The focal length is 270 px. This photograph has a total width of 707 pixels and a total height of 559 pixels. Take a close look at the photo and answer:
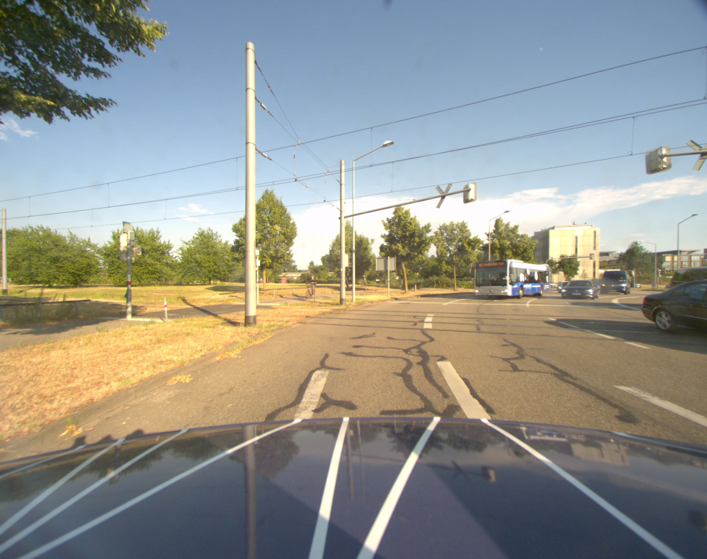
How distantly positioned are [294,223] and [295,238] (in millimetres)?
1791

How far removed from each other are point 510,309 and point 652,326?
6.49 m

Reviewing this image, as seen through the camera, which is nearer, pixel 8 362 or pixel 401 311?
pixel 8 362

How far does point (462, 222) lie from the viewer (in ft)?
114

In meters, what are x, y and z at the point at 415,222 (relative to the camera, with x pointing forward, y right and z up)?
(27.92, 6.27, 5.83)

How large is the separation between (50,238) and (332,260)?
125 ft

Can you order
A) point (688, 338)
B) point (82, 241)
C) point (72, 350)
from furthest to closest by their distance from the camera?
point (82, 241) → point (688, 338) → point (72, 350)

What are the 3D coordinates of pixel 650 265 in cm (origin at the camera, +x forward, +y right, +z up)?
(6108, 6532, 301)

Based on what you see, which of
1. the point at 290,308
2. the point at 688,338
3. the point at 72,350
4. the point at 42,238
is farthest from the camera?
the point at 42,238

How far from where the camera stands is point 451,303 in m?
18.6

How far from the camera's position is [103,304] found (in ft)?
60.4

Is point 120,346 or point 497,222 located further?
point 497,222

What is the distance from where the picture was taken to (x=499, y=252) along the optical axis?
4051 centimetres

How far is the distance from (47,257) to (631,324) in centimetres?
5678

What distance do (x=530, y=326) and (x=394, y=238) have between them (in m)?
19.7

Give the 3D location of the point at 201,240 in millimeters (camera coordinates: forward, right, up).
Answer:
(47369, -27345, 6890)

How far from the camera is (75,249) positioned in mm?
36930

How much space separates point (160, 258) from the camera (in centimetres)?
4275

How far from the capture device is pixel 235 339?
7002 millimetres

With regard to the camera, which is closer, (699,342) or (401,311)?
(699,342)

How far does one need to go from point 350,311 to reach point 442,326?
554 cm

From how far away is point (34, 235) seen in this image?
107ft

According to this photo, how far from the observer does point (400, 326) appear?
31.6ft
